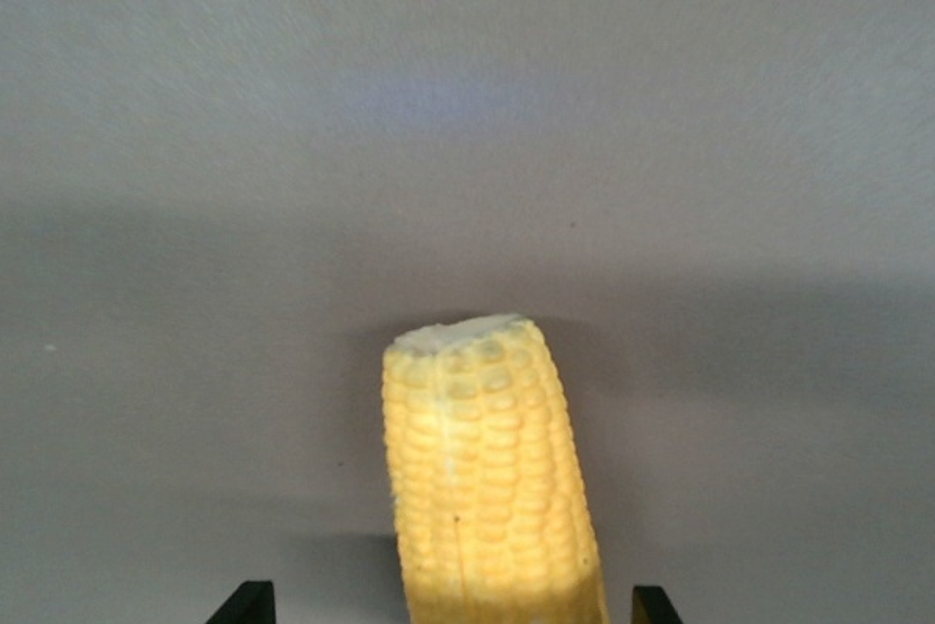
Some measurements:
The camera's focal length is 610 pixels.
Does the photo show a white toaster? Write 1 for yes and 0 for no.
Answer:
0
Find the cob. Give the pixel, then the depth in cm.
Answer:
<487, 516>, 12.5 cm
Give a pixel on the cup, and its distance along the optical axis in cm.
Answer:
I can't find the cup in this picture.
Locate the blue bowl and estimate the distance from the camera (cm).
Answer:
I don't see any blue bowl in this image.
